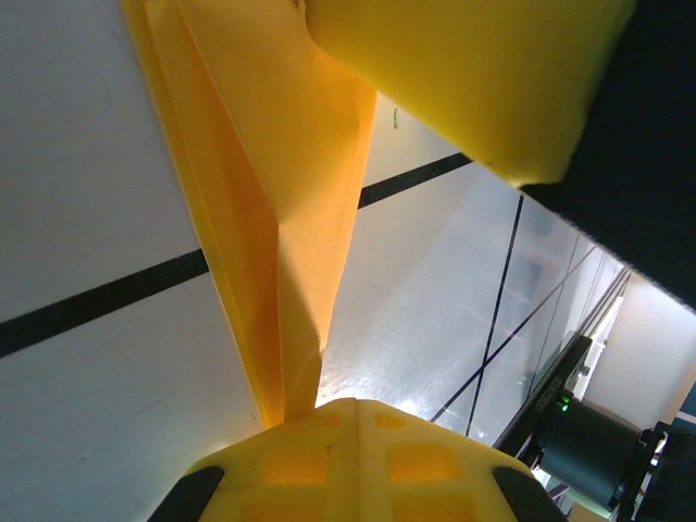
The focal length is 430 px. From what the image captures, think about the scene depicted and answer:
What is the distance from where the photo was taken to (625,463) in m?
0.29

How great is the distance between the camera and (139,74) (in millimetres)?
46

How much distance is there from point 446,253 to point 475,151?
0.245 ft

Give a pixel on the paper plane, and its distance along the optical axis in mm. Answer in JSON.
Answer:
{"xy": [271, 195], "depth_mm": 62}

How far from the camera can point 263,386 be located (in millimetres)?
76

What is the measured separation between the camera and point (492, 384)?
209mm

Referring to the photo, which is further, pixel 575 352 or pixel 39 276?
pixel 575 352

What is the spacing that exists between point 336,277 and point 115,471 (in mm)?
45

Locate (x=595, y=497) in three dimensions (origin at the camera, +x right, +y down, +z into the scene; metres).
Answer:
(0.174, 0.163, 0.296)

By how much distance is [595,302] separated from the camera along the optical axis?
1.290 feet

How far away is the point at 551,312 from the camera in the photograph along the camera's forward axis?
0.26 meters

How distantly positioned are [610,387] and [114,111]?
0.75 meters

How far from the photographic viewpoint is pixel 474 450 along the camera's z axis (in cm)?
6.9

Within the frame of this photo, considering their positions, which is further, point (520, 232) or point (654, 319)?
point (654, 319)

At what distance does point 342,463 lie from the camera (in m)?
0.07

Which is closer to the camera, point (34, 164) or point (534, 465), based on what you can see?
point (34, 164)

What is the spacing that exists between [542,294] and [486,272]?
0.300 feet

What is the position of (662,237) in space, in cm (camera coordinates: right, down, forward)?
(3.2, -0.3, 4.4)
